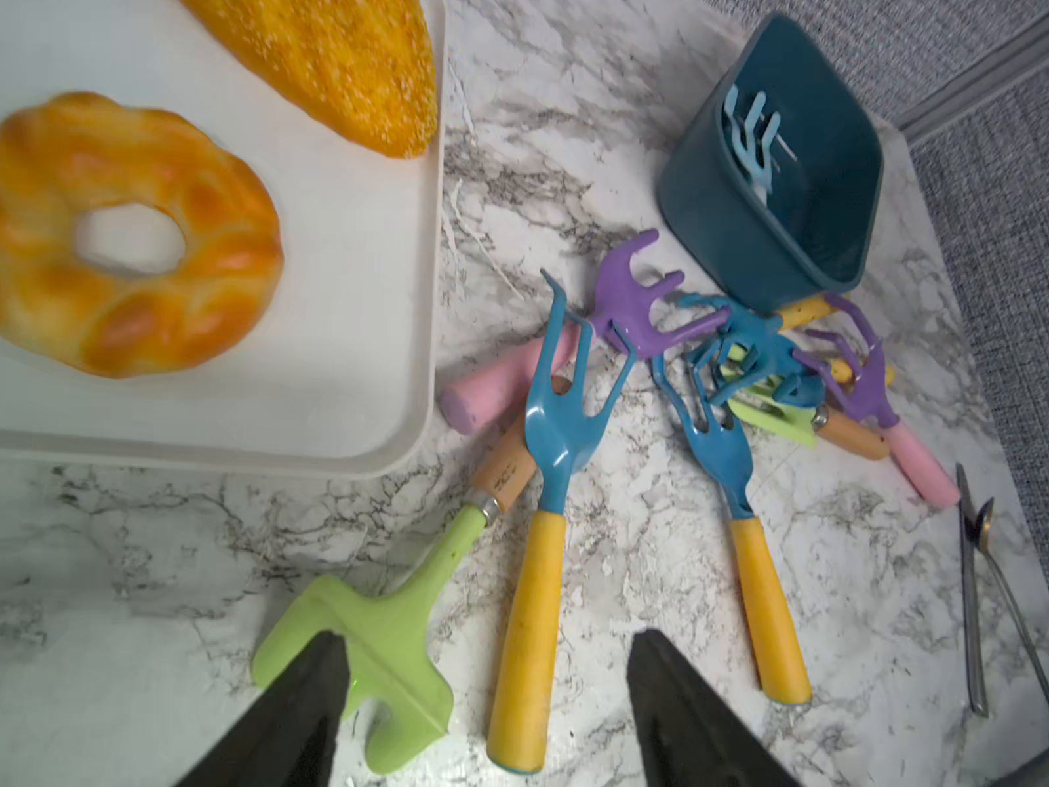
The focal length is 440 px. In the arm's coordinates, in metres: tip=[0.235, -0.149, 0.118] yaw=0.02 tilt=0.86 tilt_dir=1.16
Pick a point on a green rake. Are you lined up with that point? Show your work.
Green rake: at (384, 619)
Spot straight below the gripper: (385, 603)
Offset right in the image ~ -0.001 m
Offset up in the image ~ -0.005 m
Image right, in the arm's axes = (cos(yaw), sin(yaw)) = (cos(0.02), sin(0.02)) = (1.000, 0.020)
Image up, in the arm's axes = (-sin(yaw), cos(yaw)) = (-0.020, 1.000)
Move = offset right * image right + offset up * image up = -0.001 * (1.000, 0.020) + (-0.005) * (-0.020, 1.000) = (-0.001, -0.005) m
New position = tip + move = (0.235, -0.149) + (-0.001, -0.005) = (0.234, -0.154) m
Length of the move = sqrt((-0.001)**2 + (-0.005)**2) = 0.005 m
Lined up (within 0.02 m)? 0.005 < 0.02, so yes
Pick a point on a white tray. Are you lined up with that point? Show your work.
White tray: at (315, 456)
Spot straight below the gripper: (385, 603)
Offset right in the image ~ -0.028 m
Offset up in the image ~ 0.054 m
Image right, in the arm's axes = (cos(yaw), sin(yaw)) = (cos(0.02), sin(0.02)) = (1.000, 0.020)
Image up, in the arm's axes = (-sin(yaw), cos(yaw)) = (-0.020, 1.000)
Move = offset right * image right + offset up * image up = -0.028 * (1.000, 0.020) + 0.054 * (-0.020, 1.000) = (-0.029, 0.053) m
New position = tip + move = (0.235, -0.149) + (-0.029, 0.053) = (0.206, -0.096) m
Length of the move = sqrt((-0.029)**2 + 0.053**2) = 0.060 m
Lined up (within 0.02 m)? 0.060 >= 0.02, so no
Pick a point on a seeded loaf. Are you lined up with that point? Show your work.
Seeded loaf: at (343, 61)
Spot straight below the gripper: (385, 603)
Offset right in the image ~ -0.037 m
Offset up in the image ~ 0.220 m
Image right, in the arm's axes = (cos(yaw), sin(yaw)) = (cos(0.02), sin(0.02)) = (1.000, 0.020)
Image up, in the arm's axes = (-sin(yaw), cos(yaw)) = (-0.020, 1.000)
Move = offset right * image right + offset up * image up = -0.037 * (1.000, 0.020) + 0.220 * (-0.020, 1.000) = (-0.041, 0.219) m
New position = tip + move = (0.235, -0.149) + (-0.041, 0.219) = (0.194, 0.070) m
Length of the move = sqrt((-0.041)**2 + 0.219**2) = 0.223 m
Lined up (within 0.02 m)? 0.223 >= 0.02, so no
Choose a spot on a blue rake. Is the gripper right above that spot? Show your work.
Blue rake: at (547, 490)
Spot straight below the gripper: (385, 603)
Offset right in the image ~ 0.076 m
Offset up in the image ~ 0.042 m
Image right, in the arm's axes = (cos(yaw), sin(yaw)) = (cos(0.02), sin(0.02)) = (1.000, 0.020)
Image up, in the arm's axes = (-sin(yaw), cos(yaw)) = (-0.020, 1.000)
Move = offset right * image right + offset up * image up = 0.076 * (1.000, 0.020) + 0.042 * (-0.020, 1.000) = (0.075, 0.044) m
New position = tip + move = (0.235, -0.149) + (0.075, 0.044) = (0.310, -0.105) m
Length of the move = sqrt(0.075**2 + 0.044**2) = 0.087 m
Lined up (within 0.02 m)? 0.087 >= 0.02, so no
